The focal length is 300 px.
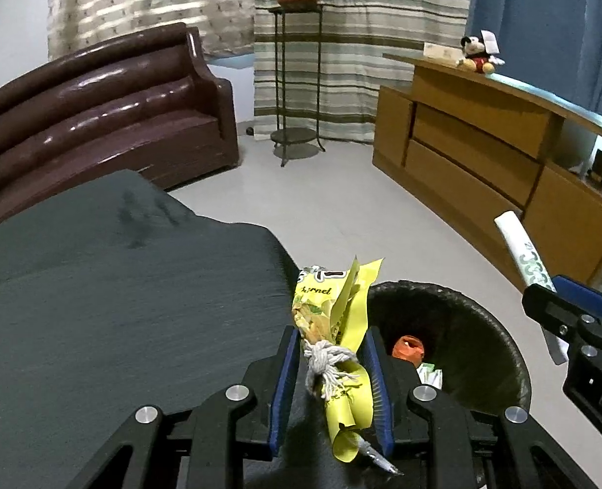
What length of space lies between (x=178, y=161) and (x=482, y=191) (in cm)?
144.8

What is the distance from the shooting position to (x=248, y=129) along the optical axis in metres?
2.16

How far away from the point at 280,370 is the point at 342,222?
121.0cm

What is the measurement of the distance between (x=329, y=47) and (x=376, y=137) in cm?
70.0

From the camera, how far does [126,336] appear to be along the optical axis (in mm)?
167

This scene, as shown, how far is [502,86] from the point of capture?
2.233 ft

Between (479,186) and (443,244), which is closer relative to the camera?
(479,186)

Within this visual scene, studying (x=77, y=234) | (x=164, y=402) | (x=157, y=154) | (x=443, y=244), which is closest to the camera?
(x=164, y=402)

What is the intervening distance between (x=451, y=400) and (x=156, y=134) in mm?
1689

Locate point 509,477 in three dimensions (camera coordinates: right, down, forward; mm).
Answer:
(46, 53, 41)

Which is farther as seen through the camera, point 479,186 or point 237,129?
point 237,129

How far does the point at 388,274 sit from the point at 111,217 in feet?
2.93

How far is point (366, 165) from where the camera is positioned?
1.71 meters

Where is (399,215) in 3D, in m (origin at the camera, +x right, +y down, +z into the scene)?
(0.437, -0.133, 1.303)

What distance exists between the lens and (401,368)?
3.57 inches

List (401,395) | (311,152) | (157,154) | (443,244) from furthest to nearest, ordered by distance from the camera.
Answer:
(311,152) > (157,154) > (443,244) > (401,395)

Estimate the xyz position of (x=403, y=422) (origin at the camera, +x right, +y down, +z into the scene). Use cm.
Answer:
(2.5, 4.6, 6.5)

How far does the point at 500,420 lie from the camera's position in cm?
5.5

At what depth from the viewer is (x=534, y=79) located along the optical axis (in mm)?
938

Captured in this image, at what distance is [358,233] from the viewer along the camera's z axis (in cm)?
121.4

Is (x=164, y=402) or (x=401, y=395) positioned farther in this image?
(x=164, y=402)

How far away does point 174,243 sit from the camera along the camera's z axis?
241 mm

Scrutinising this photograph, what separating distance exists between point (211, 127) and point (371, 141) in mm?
1058
